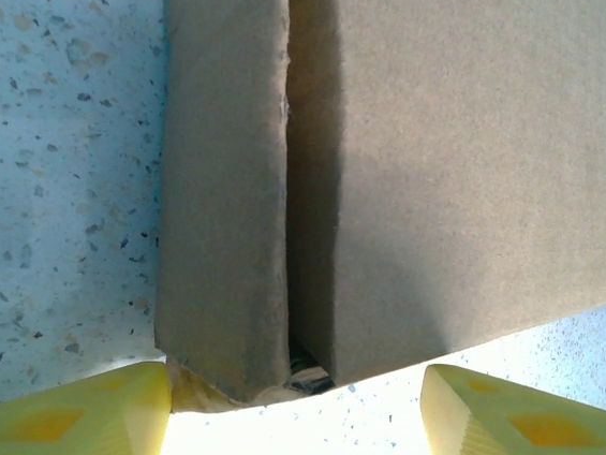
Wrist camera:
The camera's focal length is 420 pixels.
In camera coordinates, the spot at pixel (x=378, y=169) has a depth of 7.4 cm.
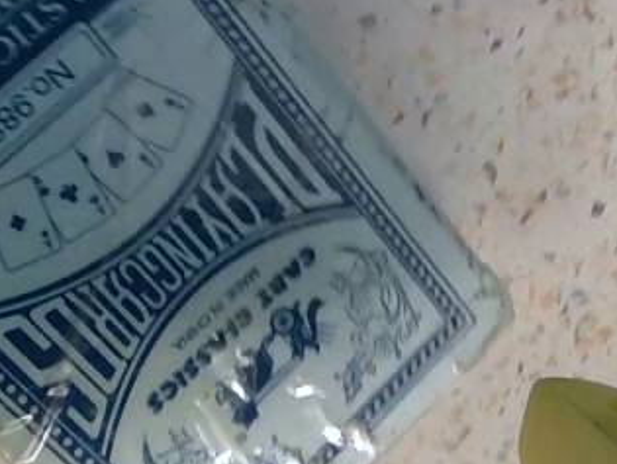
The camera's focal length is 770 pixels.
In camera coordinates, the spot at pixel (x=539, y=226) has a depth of 14.6 cm.
